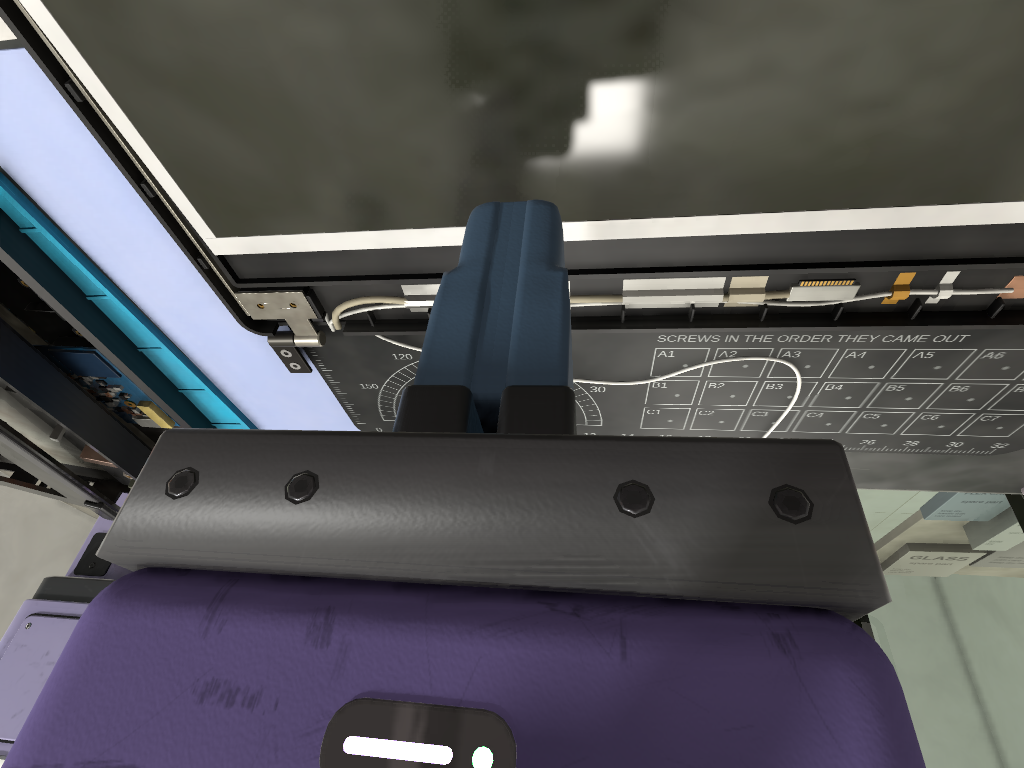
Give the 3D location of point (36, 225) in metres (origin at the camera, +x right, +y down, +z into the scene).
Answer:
(-0.175, -0.058, 0.190)

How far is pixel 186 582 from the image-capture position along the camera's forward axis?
6.4 centimetres

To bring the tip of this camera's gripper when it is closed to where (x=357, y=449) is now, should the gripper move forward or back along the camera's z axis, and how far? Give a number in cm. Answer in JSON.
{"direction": "back", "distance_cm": 5.7}

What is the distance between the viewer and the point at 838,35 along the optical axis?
4.51 inches

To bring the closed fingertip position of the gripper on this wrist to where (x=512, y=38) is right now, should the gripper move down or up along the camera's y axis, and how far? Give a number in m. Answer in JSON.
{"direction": "up", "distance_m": 0.051}

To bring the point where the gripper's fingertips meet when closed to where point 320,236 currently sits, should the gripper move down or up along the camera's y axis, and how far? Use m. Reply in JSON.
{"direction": "up", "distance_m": 0.021}

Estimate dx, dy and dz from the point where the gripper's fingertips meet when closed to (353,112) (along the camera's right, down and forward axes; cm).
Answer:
(-4.5, -4.3, 1.1)

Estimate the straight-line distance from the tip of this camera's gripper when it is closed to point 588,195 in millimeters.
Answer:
42

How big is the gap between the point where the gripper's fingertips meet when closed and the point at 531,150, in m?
0.039

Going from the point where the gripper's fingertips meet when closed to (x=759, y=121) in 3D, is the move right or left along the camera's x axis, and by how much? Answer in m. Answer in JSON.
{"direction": "right", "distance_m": 0.060}

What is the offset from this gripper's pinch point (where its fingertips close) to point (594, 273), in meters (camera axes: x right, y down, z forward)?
(0.026, -0.009, 0.053)

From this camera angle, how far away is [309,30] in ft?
0.403

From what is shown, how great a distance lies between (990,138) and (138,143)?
23.0cm

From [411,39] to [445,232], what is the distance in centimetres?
5.7

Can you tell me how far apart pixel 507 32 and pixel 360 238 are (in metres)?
0.081

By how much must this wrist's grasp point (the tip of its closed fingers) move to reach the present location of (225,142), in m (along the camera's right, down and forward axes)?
(-0.085, -0.040, 0.021)

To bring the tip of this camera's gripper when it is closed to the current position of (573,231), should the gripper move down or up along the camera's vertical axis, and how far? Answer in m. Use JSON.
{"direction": "up", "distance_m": 0.019}

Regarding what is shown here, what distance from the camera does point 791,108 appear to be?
0.128 meters

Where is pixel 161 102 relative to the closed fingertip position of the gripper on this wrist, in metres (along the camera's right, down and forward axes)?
(-0.098, -0.047, 0.013)

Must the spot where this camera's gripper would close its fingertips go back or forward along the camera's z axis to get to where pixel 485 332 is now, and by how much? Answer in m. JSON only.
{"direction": "back", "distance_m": 0.037}
